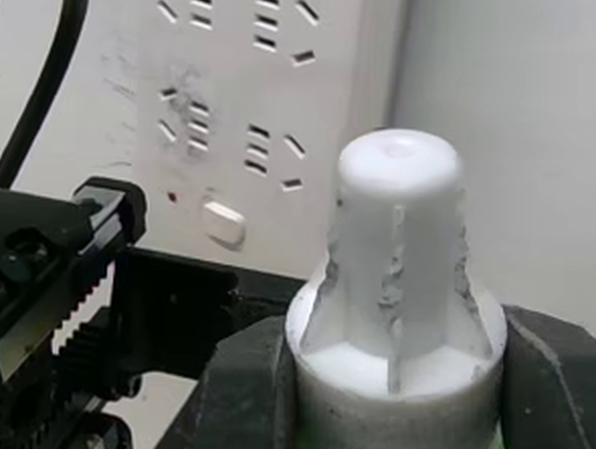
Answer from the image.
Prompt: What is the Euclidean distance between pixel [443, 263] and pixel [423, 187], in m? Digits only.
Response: 0.009

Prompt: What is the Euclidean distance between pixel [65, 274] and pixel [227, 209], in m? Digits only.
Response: 0.158

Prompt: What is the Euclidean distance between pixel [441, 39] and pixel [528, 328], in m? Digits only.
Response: 0.177

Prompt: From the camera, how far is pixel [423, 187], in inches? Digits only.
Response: 3.1

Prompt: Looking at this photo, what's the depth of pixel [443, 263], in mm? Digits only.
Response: 82

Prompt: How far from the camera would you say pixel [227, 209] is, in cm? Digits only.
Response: 28.8

